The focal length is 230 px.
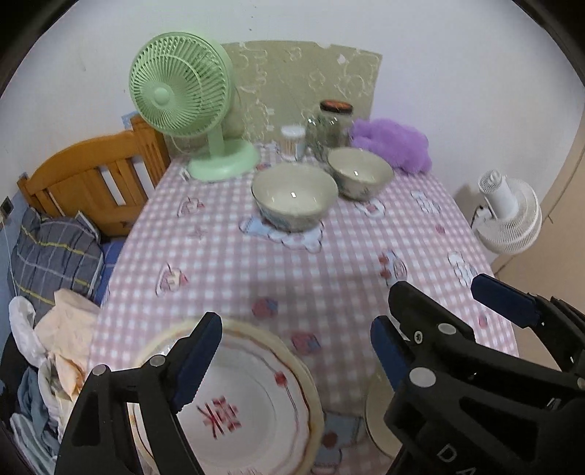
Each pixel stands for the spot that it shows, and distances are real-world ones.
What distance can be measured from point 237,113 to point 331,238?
1.314 feet

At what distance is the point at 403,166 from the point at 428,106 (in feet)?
0.687

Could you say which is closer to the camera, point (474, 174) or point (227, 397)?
point (227, 397)

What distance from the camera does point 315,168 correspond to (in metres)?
0.345

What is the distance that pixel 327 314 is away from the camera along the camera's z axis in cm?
27.5

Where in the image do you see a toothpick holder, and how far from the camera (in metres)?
(293, 143), 0.443 metres

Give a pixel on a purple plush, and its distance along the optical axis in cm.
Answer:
(395,143), 44.5 cm

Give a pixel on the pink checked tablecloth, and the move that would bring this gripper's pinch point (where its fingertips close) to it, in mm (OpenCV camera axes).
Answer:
(227, 256), offset (-99, -33, 189)

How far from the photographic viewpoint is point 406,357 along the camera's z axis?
0.226ft

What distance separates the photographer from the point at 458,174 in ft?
1.956

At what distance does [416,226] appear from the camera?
0.378 m

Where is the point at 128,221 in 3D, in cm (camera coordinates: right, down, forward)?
(-64.3, -13.2, 68.9)

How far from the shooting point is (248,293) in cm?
28.6

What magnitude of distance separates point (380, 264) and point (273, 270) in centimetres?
15.9

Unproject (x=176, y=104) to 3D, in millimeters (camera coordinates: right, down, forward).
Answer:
(-185, -236, 256)

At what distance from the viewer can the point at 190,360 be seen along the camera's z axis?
76 mm

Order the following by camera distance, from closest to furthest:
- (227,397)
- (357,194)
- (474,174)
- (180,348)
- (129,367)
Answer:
(180,348)
(227,397)
(129,367)
(357,194)
(474,174)

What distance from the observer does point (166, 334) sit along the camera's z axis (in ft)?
0.668

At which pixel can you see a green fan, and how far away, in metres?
(183, 95), 0.243 metres

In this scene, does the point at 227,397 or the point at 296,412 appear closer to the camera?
the point at 296,412

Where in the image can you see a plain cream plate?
[378, 420]

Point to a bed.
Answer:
(91, 183)

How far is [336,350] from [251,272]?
0.502 ft
